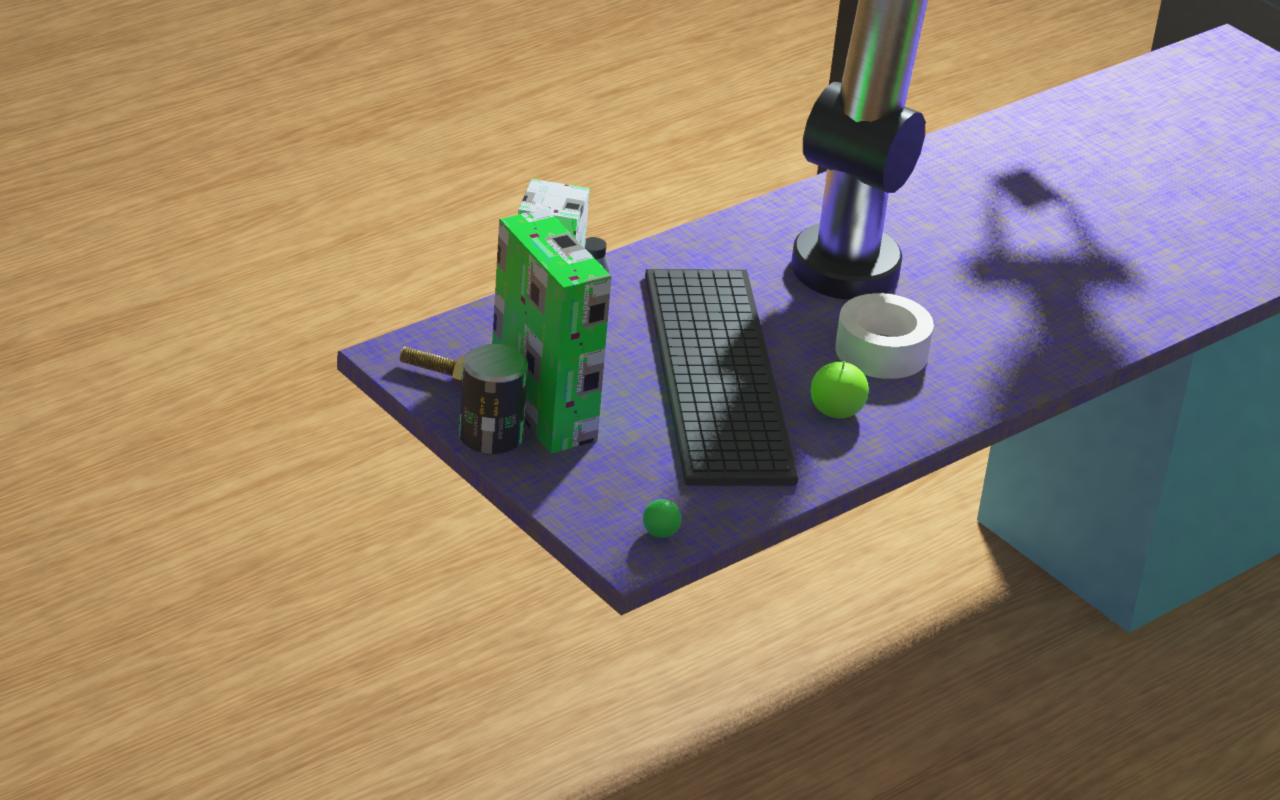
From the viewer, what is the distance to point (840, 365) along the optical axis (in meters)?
3.321

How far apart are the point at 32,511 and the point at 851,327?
1458 mm

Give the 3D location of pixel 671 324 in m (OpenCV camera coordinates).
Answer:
(0.039, -0.093, 3.446)

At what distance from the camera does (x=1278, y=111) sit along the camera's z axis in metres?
4.041

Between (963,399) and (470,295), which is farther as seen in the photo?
(470,295)

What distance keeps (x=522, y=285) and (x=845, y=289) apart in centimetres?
51.9

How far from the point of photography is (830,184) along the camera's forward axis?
3.509 metres

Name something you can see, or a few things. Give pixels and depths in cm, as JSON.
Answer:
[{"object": "ball", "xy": [662, 518], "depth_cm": 310.2}]

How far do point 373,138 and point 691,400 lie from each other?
2028 millimetres

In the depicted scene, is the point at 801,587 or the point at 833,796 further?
the point at 801,587

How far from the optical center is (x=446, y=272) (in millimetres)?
4861

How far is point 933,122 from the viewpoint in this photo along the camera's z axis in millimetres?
5420

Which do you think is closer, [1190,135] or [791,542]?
[1190,135]

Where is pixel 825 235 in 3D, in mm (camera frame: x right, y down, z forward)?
(234, -208, 3548)

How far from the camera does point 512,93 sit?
212.00 inches

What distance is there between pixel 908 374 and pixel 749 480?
0.315m

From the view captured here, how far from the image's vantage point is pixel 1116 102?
4026mm

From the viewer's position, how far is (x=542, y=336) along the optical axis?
3.185 metres
